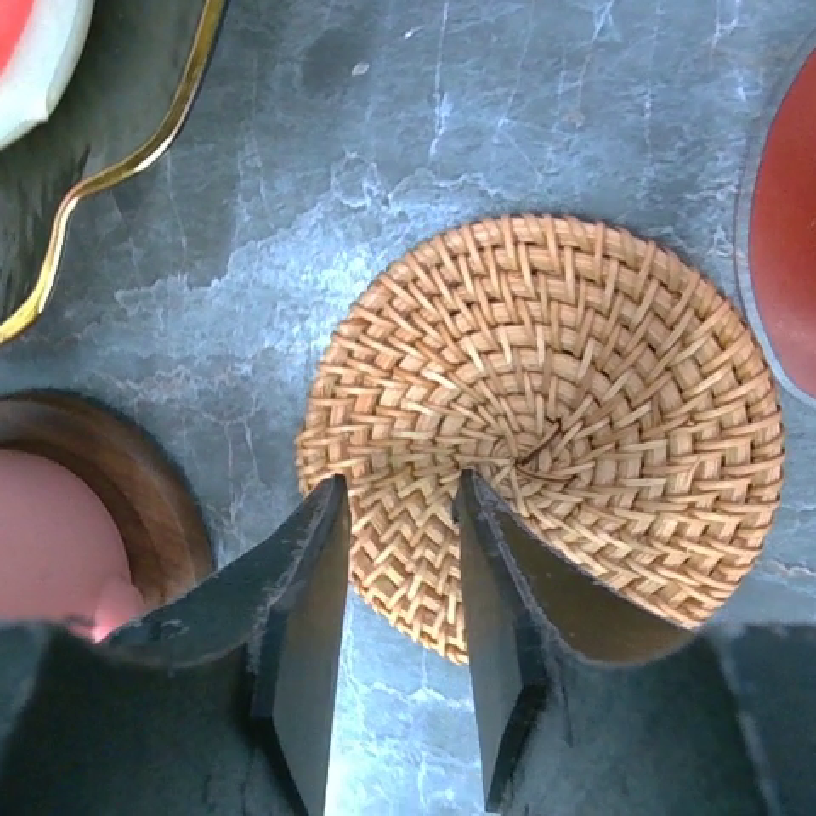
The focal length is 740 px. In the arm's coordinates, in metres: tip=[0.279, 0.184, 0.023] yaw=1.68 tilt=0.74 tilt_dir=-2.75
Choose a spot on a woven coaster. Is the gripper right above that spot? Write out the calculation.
Woven coaster: pixel (578, 374)
Where the gripper would land: (414, 481)
Error right in the image: about 0.034 m
Error up in the image: about 0.024 m
Image right, in the arm's axes = (cos(yaw), sin(yaw)) = (cos(1.68), sin(1.68)) = (-0.109, 0.994)
Image up, in the arm's axes = (-sin(yaw), cos(yaw)) = (-0.994, -0.109)
Move = error right * image right + error up * image up = 0.034 * (-0.109, 0.994) + 0.024 * (-0.994, -0.109) = (-0.028, 0.031) m
New position = tip + move = (0.279, 0.184) + (-0.028, 0.031) = (0.251, 0.215) m
Length of the move = sqrt((-0.028)^2 + 0.031^2) = 0.042 m
Lined up (within 0.02 m)? 0.042 >= 0.02, so no
